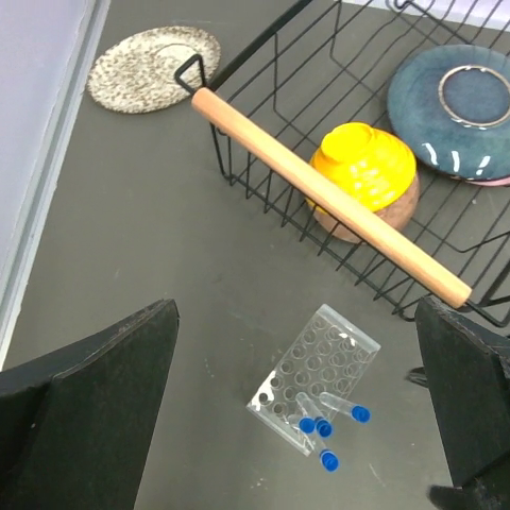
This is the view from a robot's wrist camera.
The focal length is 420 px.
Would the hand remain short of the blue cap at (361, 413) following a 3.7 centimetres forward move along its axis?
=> Yes
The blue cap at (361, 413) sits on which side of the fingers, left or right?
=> Right
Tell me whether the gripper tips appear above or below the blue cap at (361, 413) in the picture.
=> Above
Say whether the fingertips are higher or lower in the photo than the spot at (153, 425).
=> Higher
